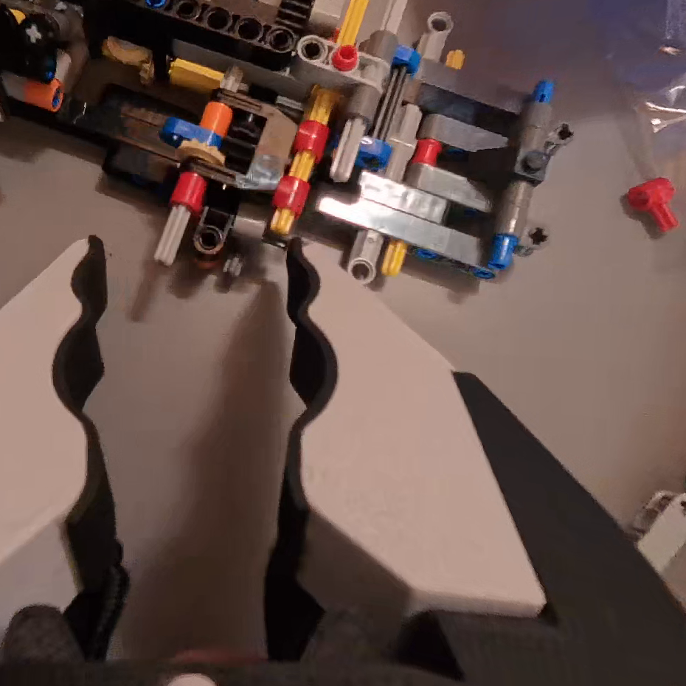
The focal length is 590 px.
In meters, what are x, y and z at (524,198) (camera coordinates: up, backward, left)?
(0.039, -0.171, -0.044)

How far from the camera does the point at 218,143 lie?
0.139m

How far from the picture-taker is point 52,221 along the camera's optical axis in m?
0.150

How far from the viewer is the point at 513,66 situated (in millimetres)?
197

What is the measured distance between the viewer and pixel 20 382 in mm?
81

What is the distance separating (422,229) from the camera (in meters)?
0.168

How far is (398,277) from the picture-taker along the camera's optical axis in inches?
6.94

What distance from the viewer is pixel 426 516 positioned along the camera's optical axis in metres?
0.077

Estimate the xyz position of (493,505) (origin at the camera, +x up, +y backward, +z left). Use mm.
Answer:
(-19, -80, -16)

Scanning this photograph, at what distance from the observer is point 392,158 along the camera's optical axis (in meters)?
0.167

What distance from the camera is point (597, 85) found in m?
0.203

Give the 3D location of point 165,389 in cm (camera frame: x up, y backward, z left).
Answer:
(-1.2, -15.3, 4.8)

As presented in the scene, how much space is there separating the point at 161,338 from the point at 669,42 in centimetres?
18.2
